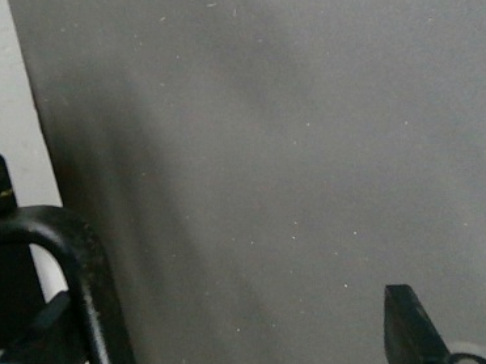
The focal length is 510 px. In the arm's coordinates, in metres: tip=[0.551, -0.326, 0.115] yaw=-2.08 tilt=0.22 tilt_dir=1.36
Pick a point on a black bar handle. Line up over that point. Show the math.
Black bar handle: pixel (92, 293)
Going straight down, the gripper lands at: (299, 206)
Error right in the picture ≈ -0.029 m
Error up in the picture ≈ 0.024 m (measured parallel to the ground, though from here the point appears below the landing spot)
Picture right, in the arm's axes = (cos(yaw), sin(yaw)) = (cos(-2.08), sin(-2.08)) = (-0.487, -0.873)
Picture up, in the arm's axes = (-sin(yaw), cos(yaw)) = (0.873, -0.487)
Move = error right · picture right + error up · picture up = -0.029 · (-0.487, -0.873) + 0.024 · (0.873, -0.487) = (0.035, 0.014) m
New position = tip + move = (0.551, -0.326) + (0.035, 0.014) = (0.586, -0.312) m
Distance to move = √(0.035² + 0.014²) = 0.038 m
Lined up to begin with (within 0.02 m)? 0.038 ≥ 0.02, so no
